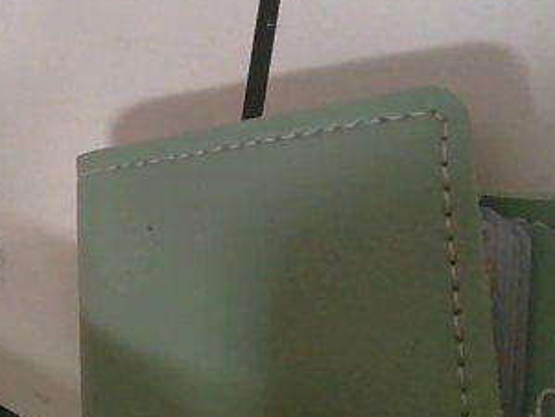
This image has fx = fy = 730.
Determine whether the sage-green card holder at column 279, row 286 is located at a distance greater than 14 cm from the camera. No
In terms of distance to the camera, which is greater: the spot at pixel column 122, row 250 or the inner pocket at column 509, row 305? The spot at pixel column 122, row 250
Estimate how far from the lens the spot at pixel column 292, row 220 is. About 9.6 cm
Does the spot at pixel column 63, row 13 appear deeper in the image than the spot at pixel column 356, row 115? Yes
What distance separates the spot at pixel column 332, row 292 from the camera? About 9.3 cm
